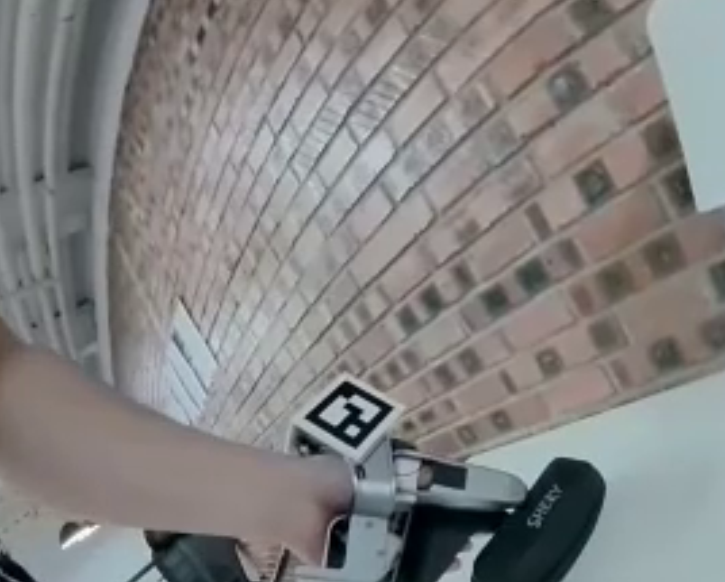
Estimate how far from the lens the spot at (288, 299) is. (Unit: centimetres) about 104 centimeters
Give the pixel coordinates of the case. (539, 526)
Q: distance between the spot at (274, 147) and the spot at (715, 437), in centimetres? about 93 centimeters
